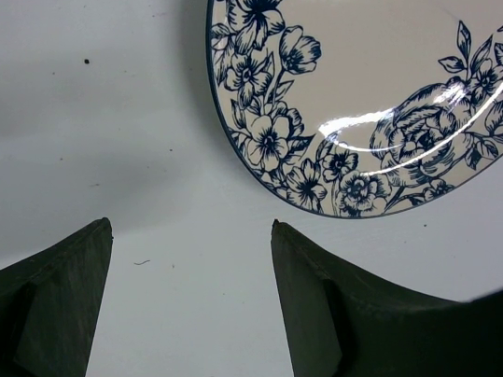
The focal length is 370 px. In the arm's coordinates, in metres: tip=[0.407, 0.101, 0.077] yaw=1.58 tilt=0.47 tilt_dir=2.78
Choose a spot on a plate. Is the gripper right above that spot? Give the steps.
Plate: at (356, 71)
Going straight down, the gripper lands at: (174, 168)
Gap right in the image ≈ 0.099 m
Gap up in the image ≈ 0.051 m
Image right, in the arm's axes = (cos(yaw), sin(yaw)) = (cos(1.58), sin(1.58)) = (-0.009, 1.000)
Image up, in the arm's axes = (-sin(yaw), cos(yaw)) = (-1.000, -0.009)
Move = gap right * image right + gap up * image up = 0.099 * (-0.009, 1.000) + 0.051 * (-1.000, -0.009) = (-0.052, 0.099) m
New position = tip + move = (0.407, 0.101) + (-0.052, 0.099) = (0.355, 0.200) m
Length of the move = sqrt((-0.052)^2 + 0.099^2) = 0.112 m
Lined up (within 0.02 m)? 0.112 >= 0.02, so no
